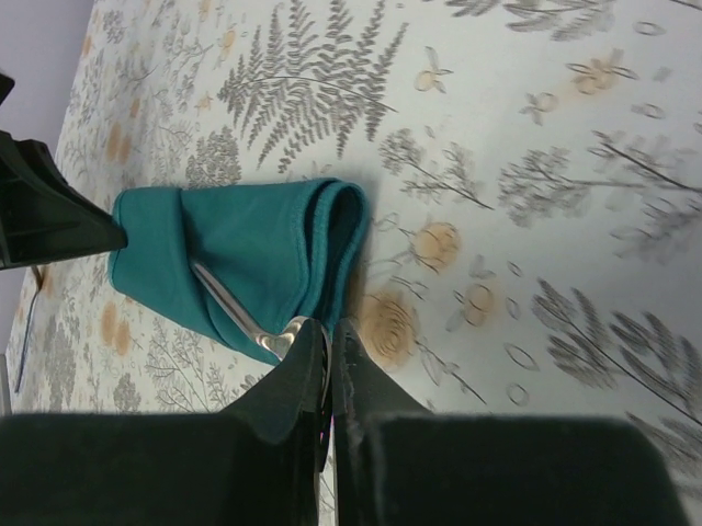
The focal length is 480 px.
Which one is closer up, the point at (227,42) or the point at (410,184)? point at (410,184)
How far back from the lens is the point at (31,169)? [cm] 35.9
How far back from the lens is the point at (631,300)? [cm] 12.6
